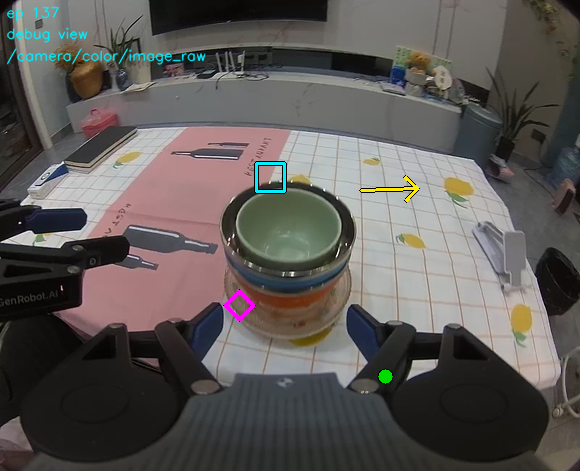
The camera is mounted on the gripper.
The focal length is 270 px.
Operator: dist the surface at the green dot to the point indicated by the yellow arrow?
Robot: 505 mm
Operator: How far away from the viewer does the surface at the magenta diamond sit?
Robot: 306 mm
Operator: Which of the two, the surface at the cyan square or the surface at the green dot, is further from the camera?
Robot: the surface at the cyan square
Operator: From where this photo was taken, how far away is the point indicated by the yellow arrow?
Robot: 485 mm
